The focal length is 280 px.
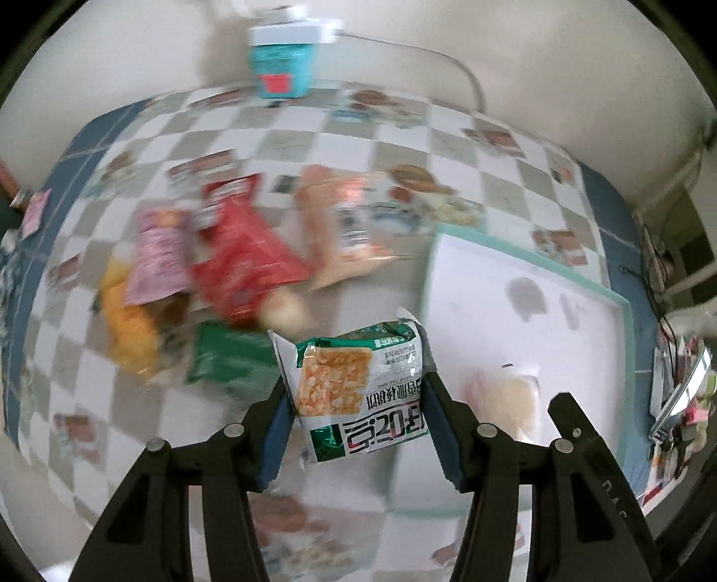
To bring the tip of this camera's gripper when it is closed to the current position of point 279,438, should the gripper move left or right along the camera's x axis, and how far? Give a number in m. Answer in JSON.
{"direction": "left", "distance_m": 0.026}

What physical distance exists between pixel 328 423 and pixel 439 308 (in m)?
0.152

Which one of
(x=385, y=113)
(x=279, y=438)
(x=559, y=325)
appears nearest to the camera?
(x=279, y=438)

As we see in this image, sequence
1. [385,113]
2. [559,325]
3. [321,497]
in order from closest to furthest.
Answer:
[321,497] < [559,325] < [385,113]

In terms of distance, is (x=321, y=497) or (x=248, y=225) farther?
(x=321, y=497)

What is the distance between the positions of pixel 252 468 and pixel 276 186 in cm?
25.3

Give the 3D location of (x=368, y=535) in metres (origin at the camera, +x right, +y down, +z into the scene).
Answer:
(0.009, 0.181, 0.163)

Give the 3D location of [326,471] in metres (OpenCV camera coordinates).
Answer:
(-0.023, 0.123, 0.179)

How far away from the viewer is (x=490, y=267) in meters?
0.238

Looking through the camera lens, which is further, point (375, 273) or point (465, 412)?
point (375, 273)

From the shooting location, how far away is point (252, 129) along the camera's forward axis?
0.899 ft

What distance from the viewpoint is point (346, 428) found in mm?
102

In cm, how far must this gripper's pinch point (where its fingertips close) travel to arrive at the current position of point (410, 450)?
10.1

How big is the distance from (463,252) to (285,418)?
0.693 ft

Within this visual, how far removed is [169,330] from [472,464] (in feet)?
0.779

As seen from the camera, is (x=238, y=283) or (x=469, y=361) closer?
(x=238, y=283)

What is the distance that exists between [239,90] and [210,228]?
0.317m

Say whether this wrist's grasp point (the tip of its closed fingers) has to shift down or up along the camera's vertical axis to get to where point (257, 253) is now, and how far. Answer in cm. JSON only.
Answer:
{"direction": "up", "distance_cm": 6.7}

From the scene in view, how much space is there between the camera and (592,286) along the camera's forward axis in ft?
0.740

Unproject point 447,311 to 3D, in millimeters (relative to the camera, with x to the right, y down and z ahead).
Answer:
(75, 3, 221)

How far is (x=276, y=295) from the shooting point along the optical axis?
0.177 meters

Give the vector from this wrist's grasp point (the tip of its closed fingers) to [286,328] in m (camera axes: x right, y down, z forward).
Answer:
(-0.049, -0.020, 0.055)

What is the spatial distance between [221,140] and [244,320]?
25.2 cm

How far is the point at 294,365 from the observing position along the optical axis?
0.099m

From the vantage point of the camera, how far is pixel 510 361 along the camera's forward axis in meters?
0.214

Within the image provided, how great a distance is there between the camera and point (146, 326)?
0.162 m

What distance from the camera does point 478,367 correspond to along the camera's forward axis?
21.0cm
